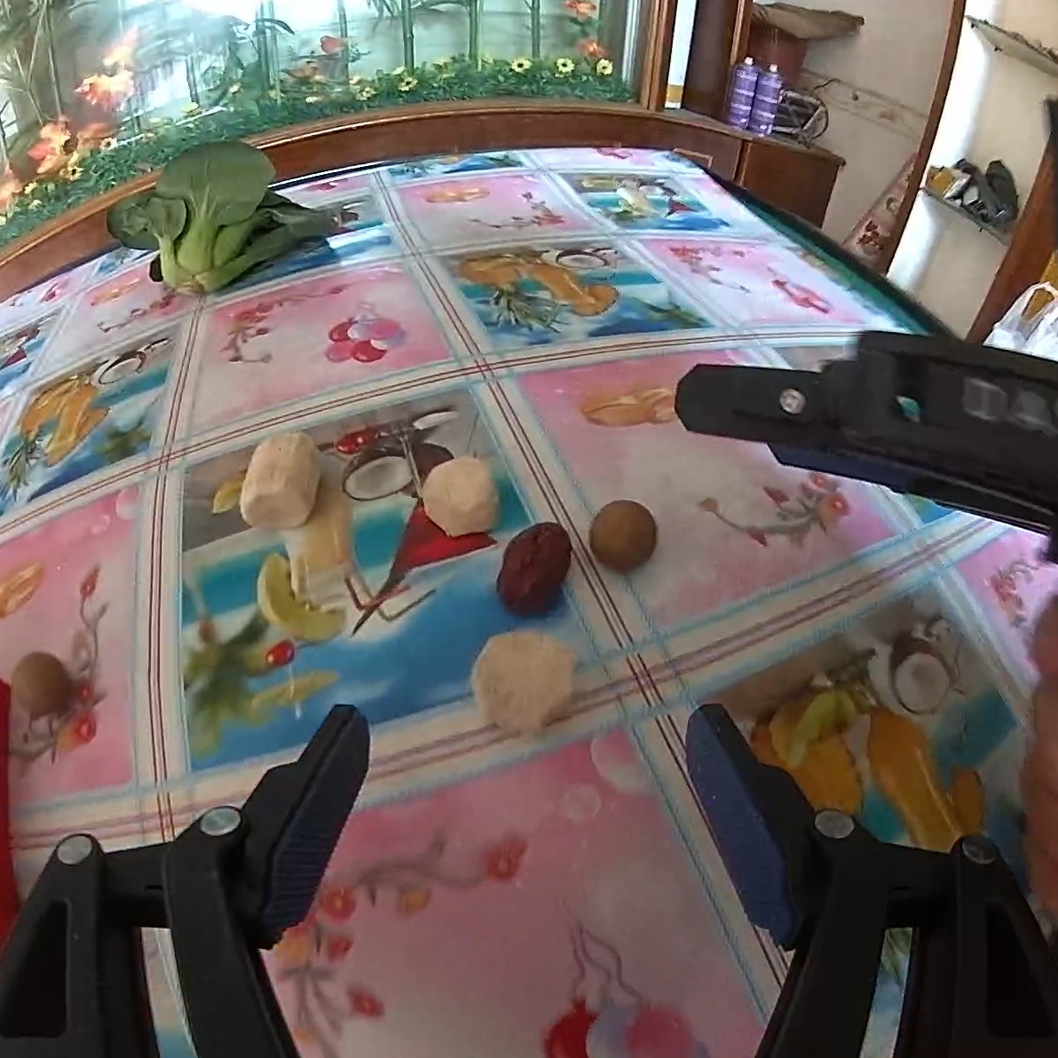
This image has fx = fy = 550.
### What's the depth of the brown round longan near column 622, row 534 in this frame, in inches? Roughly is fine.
6 inches

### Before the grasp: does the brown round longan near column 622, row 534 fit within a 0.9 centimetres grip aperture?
Nope

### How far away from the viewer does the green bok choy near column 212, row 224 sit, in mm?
248 millimetres

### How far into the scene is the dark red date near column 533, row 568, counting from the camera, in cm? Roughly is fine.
16 centimetres

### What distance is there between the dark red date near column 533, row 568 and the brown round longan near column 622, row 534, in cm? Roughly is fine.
3 centimetres

